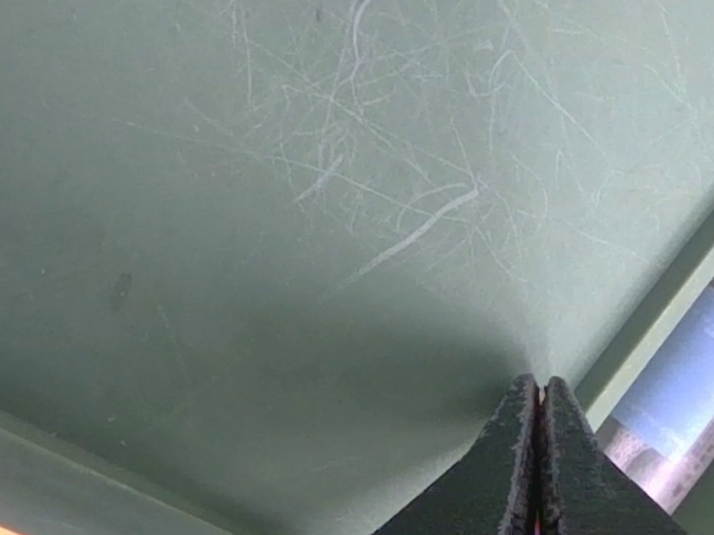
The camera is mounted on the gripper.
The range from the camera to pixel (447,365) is 14 centimetres.
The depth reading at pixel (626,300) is 15 centimetres.
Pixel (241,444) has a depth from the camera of 13 centimetres.
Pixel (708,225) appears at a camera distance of 15 centimetres.
